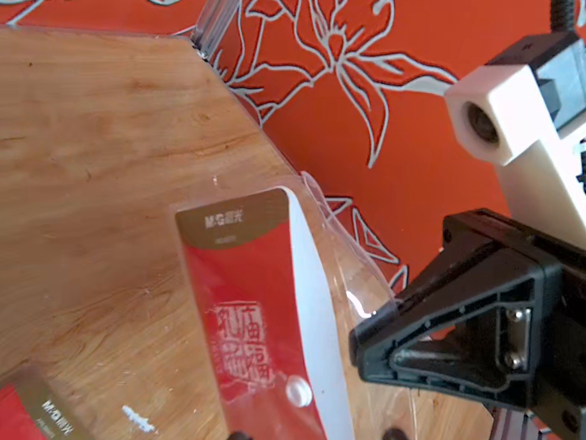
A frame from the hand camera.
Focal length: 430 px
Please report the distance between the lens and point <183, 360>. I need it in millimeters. Depth: 384 mm.
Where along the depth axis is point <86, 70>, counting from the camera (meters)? The camera is 0.526 m from point <86, 70>.
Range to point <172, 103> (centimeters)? Close to 58.6 cm.
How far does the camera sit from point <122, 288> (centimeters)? It's 39.1 cm away.
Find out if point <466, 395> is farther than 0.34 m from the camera no
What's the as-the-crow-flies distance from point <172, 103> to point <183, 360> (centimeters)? The distance is about 33.7 cm.
